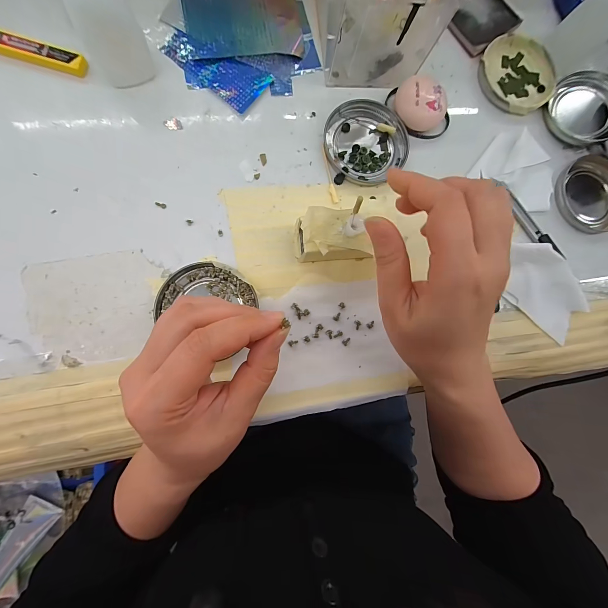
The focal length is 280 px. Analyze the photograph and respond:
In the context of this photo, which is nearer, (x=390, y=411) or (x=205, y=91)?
(x=205, y=91)

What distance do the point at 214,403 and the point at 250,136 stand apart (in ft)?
0.75

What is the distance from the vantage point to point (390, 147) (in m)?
0.27

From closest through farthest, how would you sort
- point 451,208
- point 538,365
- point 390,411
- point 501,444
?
point 451,208 → point 501,444 → point 538,365 → point 390,411

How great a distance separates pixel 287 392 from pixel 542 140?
13.89 inches

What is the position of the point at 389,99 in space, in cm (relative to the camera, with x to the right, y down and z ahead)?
(8.2, -19.7, 26.7)

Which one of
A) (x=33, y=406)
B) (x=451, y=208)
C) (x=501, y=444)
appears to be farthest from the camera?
(x=501, y=444)

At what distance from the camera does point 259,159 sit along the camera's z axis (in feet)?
0.82

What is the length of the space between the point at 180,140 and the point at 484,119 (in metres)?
0.29

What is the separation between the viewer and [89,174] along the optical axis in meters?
0.23

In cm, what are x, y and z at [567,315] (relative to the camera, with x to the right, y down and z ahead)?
(25.1, 1.1, 26.4)

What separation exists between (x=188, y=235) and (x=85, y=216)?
0.274 feet

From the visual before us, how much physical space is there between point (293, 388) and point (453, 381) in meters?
0.12

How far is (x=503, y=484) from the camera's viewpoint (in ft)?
0.77

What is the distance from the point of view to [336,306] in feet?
0.81

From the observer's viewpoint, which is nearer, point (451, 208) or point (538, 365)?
point (451, 208)

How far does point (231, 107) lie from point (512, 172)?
27.6 cm

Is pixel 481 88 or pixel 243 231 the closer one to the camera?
pixel 243 231

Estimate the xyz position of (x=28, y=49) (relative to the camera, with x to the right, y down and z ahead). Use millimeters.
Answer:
(-224, -207, 225)

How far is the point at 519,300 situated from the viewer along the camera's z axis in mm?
265

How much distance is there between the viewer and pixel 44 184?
225 mm

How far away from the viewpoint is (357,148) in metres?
0.26

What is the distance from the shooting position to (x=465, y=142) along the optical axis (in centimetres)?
27.7
